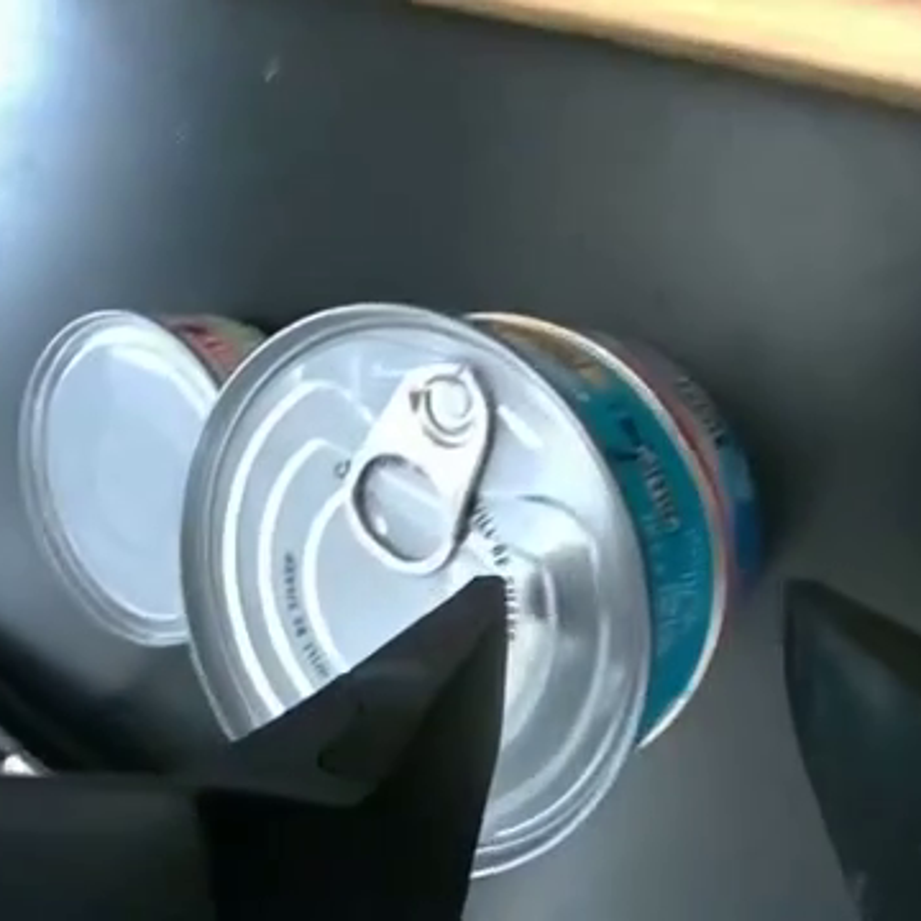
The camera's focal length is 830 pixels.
The gripper's remaining advance to be level with the round silver-lidded tin at 395,436 is 0.016 meters.
The gripper is lined up with the round silver-lidded tin at 395,436 once it moves 0.031 meters left and 0.019 meters up.
